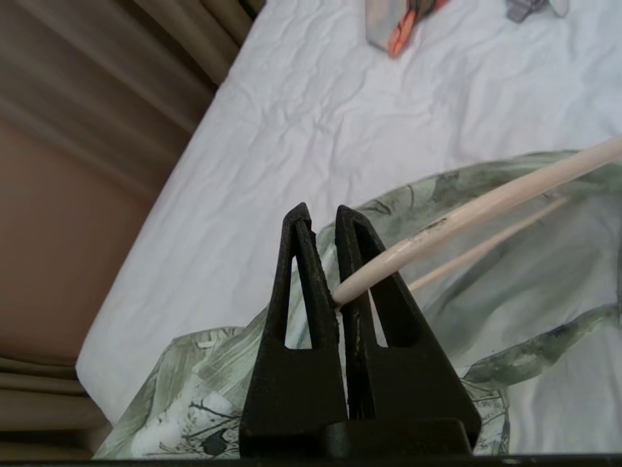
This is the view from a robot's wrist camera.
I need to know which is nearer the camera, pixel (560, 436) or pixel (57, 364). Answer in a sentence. Between pixel (560, 436) and pixel (57, 364), the one that comes first in depth is pixel (560, 436).
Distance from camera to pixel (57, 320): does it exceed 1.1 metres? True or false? True
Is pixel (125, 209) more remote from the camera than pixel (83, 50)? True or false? True
